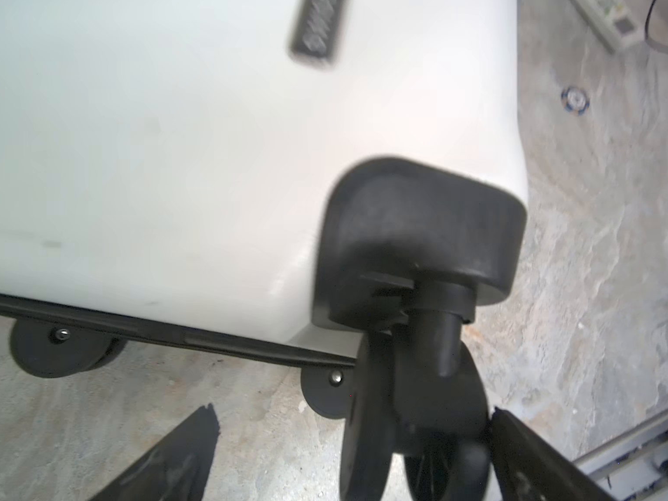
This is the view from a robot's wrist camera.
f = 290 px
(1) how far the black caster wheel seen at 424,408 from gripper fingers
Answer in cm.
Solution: 2.5 cm.
